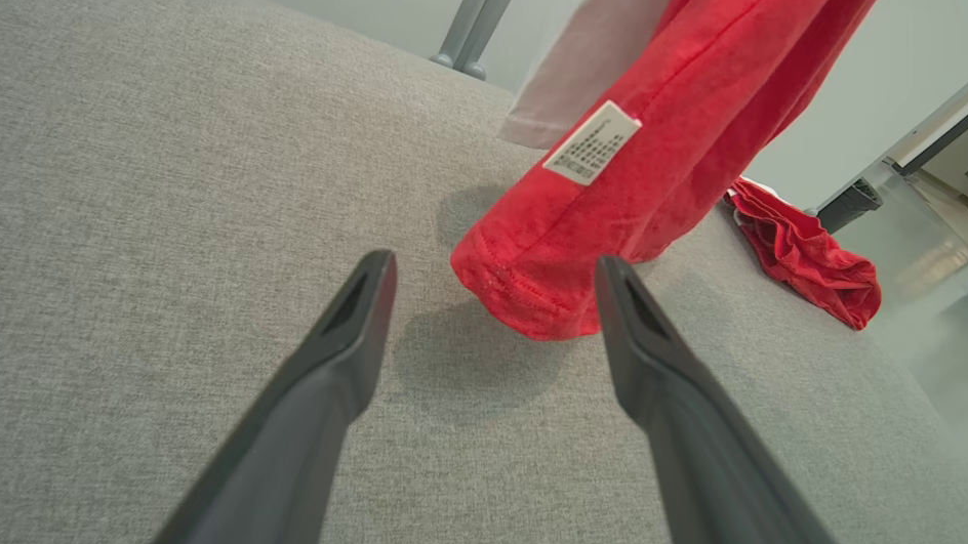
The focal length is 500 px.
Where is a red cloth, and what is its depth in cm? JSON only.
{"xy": [805, 261], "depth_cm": 44.4}
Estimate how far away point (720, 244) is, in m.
0.45
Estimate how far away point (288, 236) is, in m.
0.23
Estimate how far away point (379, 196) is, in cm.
27.7
